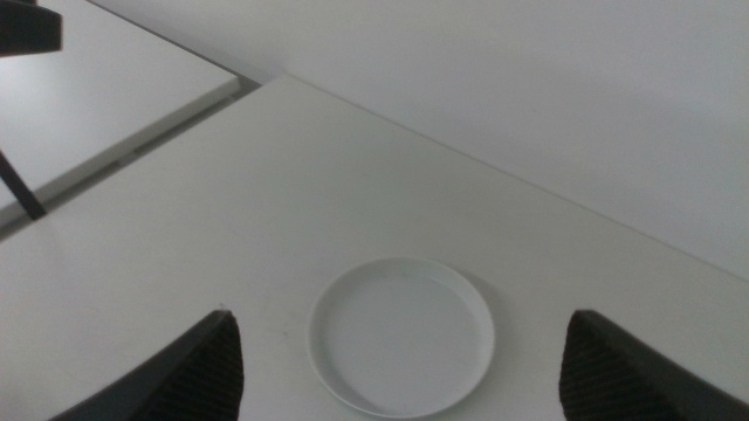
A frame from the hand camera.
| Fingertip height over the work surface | 0.371 m |
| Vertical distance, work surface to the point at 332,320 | 0.000 m |
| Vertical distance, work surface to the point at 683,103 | 0.181 m |
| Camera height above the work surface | 0.477 m |
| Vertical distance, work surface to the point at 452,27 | 0.184 m |
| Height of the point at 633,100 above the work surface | 0.166 m |
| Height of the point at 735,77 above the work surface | 0.222 m |
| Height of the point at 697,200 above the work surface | 0.078 m |
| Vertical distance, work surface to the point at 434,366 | 0.000 m |
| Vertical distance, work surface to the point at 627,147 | 0.110 m |
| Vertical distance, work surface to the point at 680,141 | 0.139 m |
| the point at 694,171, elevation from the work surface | 0.111 m |
